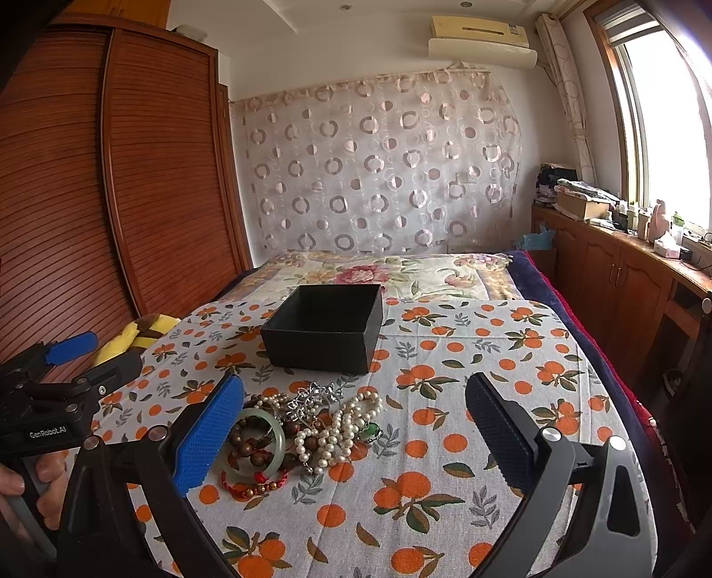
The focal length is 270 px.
Tell me the distance from the viewpoint to point (190, 251).
A. 22.5 cm B. 105.6 cm C. 48.7 cm
B
If you measured from the camera, how much farther would point (238, 329) be than point (413, 501)?
A. 17.9 cm B. 58.1 cm C. 39.3 cm D. 26.5 cm
D
If I'm looking through this camera, how far away is point (438, 210)?
A. 663.7 cm B. 366.0 cm C. 111.3 cm D. 201.8 cm
D
Need the farther of point (430, 168) and point (501, 389) from the camera.
A. point (501, 389) B. point (430, 168)
B
Not the pixel distance, the real one: how far is point (227, 291) from point (438, 210)?
A. 164.2 cm B. 90.1 cm
A
